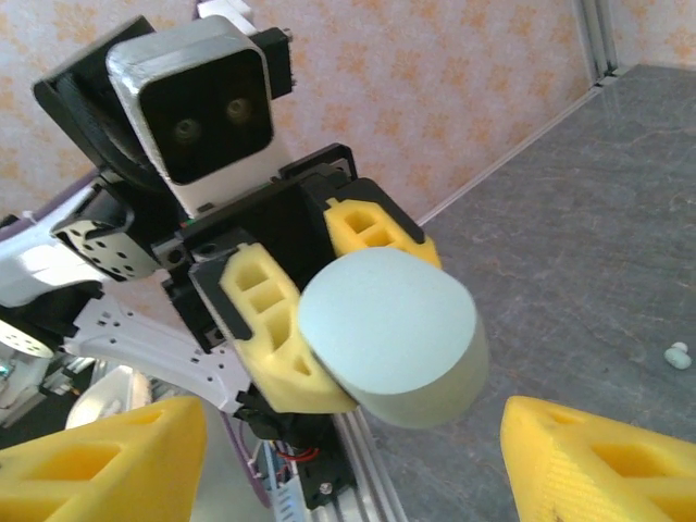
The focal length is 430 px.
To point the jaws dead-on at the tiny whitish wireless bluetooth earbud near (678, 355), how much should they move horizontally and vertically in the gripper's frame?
right 30.9 cm; down 18.6 cm
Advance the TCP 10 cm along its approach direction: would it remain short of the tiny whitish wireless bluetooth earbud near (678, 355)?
yes
